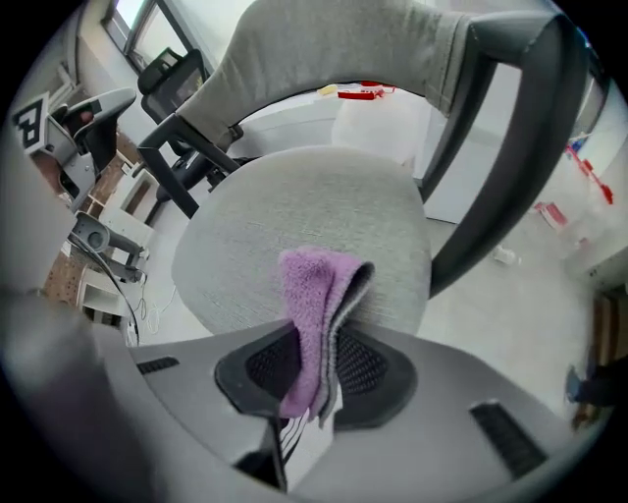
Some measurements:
(1) Along the viewing direction, how far away is pixel <380, 136>? Tell me briefly.
Solution: Depth: 0.365 metres.
(2) How far is pixel <218, 173> from me, looking through this camera? Tell me briefly.
Solution: Roughly 0.807 metres.
(3) distance from camera to pixel <435, 196>? Tell me briefly.
Solution: Close to 0.470 metres.
(4) Give the depth of pixel <389, 132> relative to the camera. Answer in a sentence.
Solution: It's about 0.352 metres away.
(5) Calculate the distance from pixel <290, 335> to pixel <389, 132>. Answer in a sentence.
Solution: The distance is about 0.530 metres.
(6) distance camera pixel <290, 335>
Answer in a sentence.
Solution: It's 0.086 metres away.
(7) Kindly provide the distance between pixel <218, 173> and pixel <435, 196>. Tell me briefly.
Solution: Straight line: 1.199 metres.
